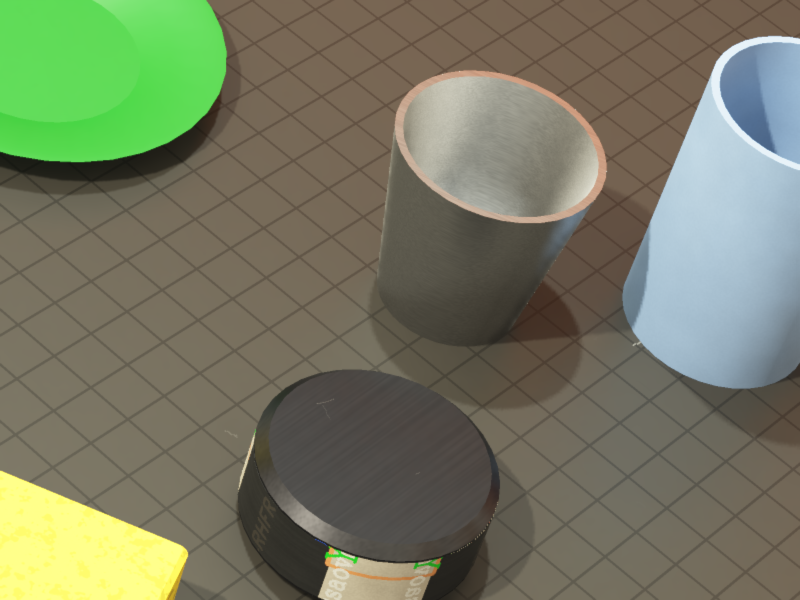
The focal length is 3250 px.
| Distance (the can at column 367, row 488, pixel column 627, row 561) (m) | 0.109 |
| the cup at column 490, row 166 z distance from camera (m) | 1.197 |
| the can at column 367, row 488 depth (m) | 1.076 |
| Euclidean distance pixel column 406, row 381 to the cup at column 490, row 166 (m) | 0.117 |
